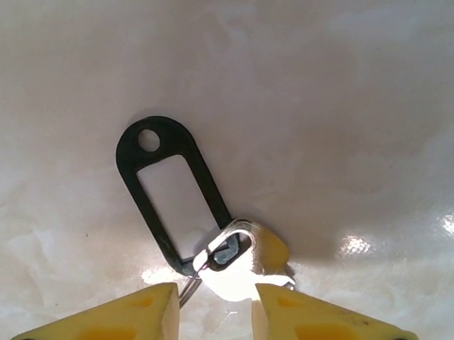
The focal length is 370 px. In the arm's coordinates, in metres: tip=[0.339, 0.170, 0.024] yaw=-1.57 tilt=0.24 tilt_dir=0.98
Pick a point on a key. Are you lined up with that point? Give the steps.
Key: pixel (260, 261)
Where the gripper would land: (226, 265)
Offset right in the picture ≈ 0.010 m
Offset up in the picture ≈ 0.002 m
Picture right, in the arm's axes = (cos(yaw), sin(yaw)) = (cos(-1.57), sin(-1.57)) = (0.001, -1.000)
Picture up, in the arm's axes = (-sin(yaw), cos(yaw)) = (1.000, 0.001)
Move = offset right × picture right + offset up × picture up = 0.010 × (0.001, -1.000) + 0.002 × (1.000, 0.001) = (0.002, -0.010) m
Goal = tip + move = (0.339, 0.170) + (0.002, -0.010) = (0.341, 0.160) m
Distance to move = √(0.002² + (-0.010)²) = 0.010 m
Lined up (within 0.02 m)? 0.010 < 0.02, so yes
